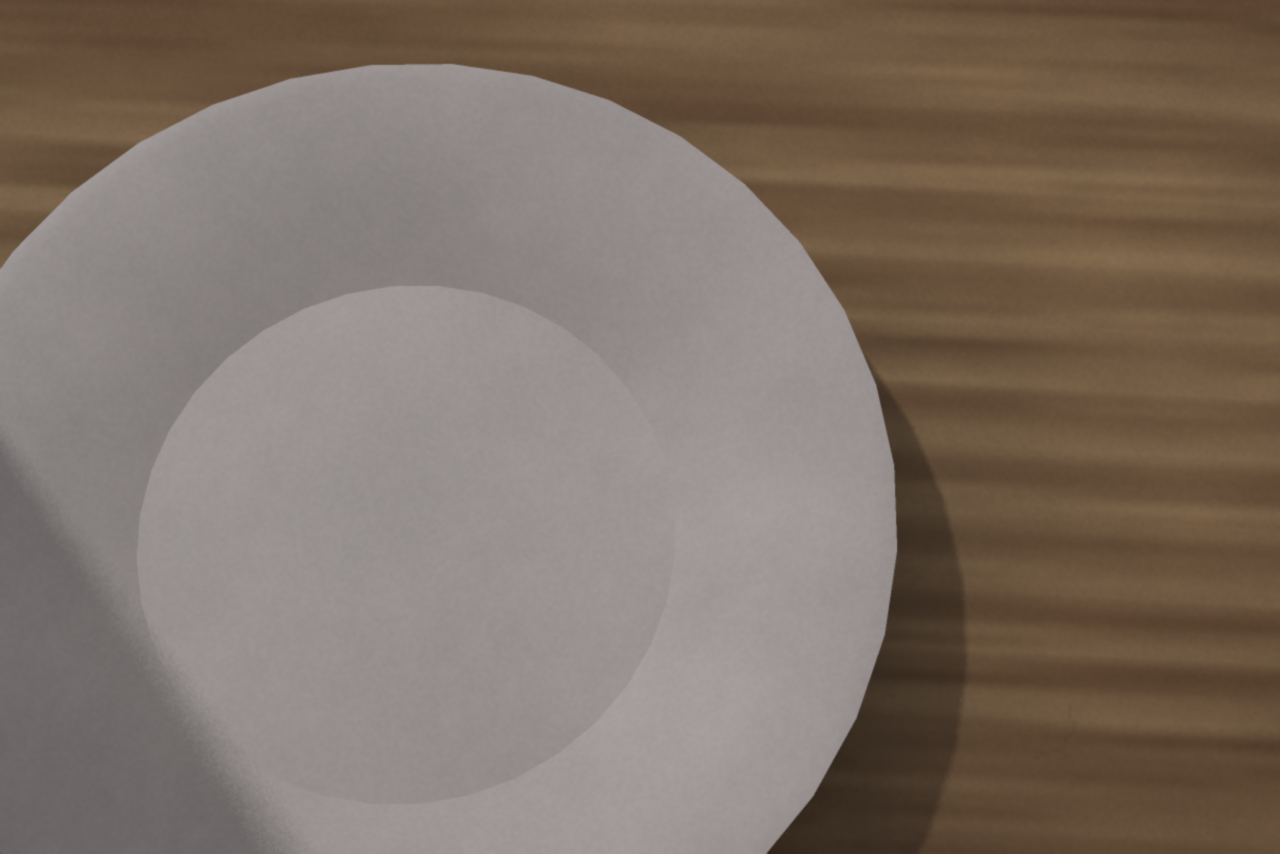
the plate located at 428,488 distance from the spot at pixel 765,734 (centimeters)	6
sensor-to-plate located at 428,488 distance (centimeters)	35
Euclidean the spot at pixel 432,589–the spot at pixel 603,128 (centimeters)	7
